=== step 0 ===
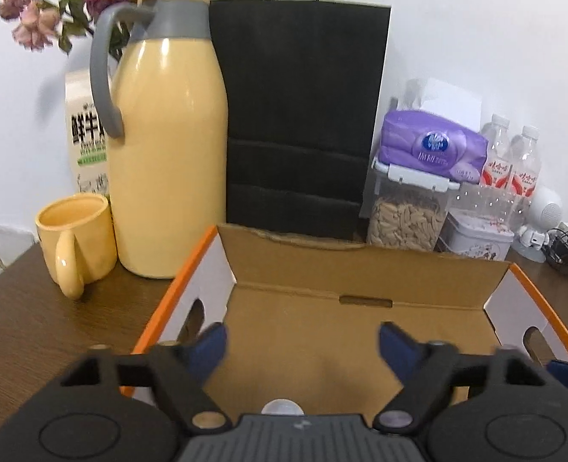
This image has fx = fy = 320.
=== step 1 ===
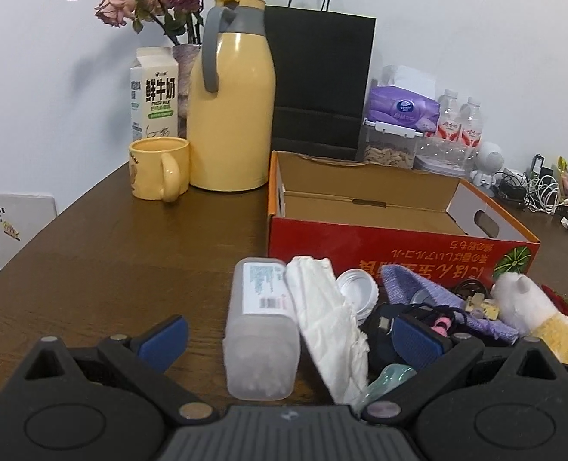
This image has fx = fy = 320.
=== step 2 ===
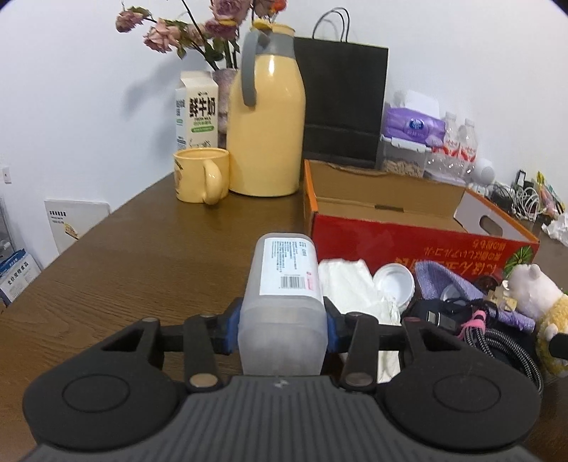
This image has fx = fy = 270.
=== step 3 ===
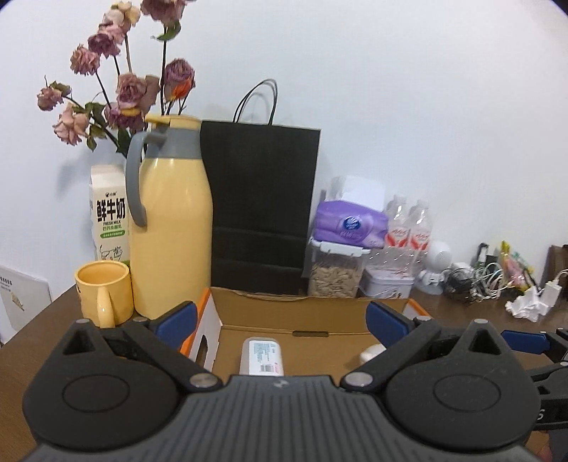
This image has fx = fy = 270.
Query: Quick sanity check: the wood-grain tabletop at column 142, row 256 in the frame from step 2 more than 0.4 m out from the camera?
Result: No.
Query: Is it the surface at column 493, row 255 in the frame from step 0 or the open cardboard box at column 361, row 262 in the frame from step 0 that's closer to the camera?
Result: open cardboard box at column 361, row 262 in the frame from step 0
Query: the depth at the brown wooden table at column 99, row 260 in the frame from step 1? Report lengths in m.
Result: 0.313
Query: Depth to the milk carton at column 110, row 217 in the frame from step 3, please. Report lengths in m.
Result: 0.418
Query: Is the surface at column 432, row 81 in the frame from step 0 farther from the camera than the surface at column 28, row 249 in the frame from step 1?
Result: Yes.
